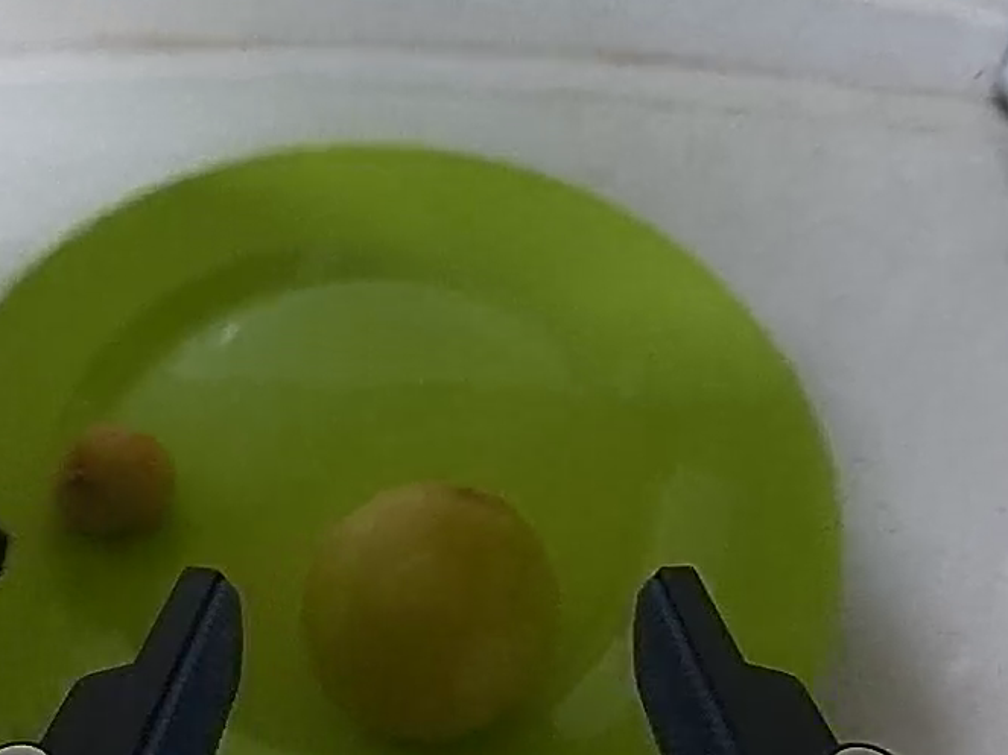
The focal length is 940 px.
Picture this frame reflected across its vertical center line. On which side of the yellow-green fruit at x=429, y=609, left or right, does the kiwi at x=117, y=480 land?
right

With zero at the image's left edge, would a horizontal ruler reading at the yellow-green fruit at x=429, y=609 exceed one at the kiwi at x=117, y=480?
yes

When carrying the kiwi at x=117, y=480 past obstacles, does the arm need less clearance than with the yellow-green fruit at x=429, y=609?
yes

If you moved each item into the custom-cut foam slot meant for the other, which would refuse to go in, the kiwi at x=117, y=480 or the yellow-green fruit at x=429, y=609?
the yellow-green fruit

